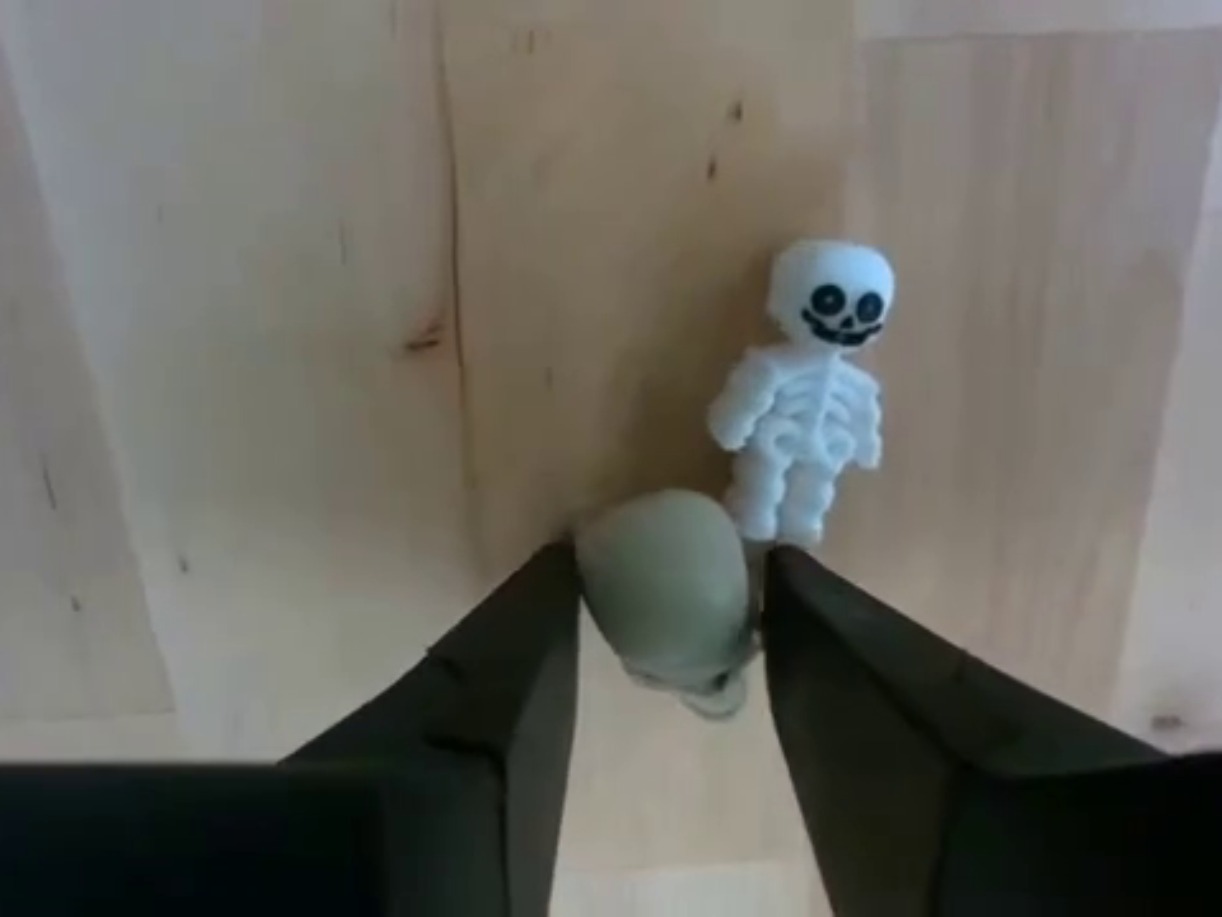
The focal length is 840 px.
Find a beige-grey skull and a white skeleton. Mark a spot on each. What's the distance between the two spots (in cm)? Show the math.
Beige-grey skull: at (665, 607), depth ≈ 9.3 cm
White skeleton: at (810, 393), depth ≈ 9.1 cm
Offset in the image plane ≈ 2.8 cm
Depth offset = 9.3 - 9.1 = 0.2 cm
Total distance = √(offset in the image plane² + depth offset²) = √(2.8² + 0.2²) = 2.8 cm
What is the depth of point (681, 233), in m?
0.096
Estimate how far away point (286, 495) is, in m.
0.104
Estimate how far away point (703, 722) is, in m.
0.117
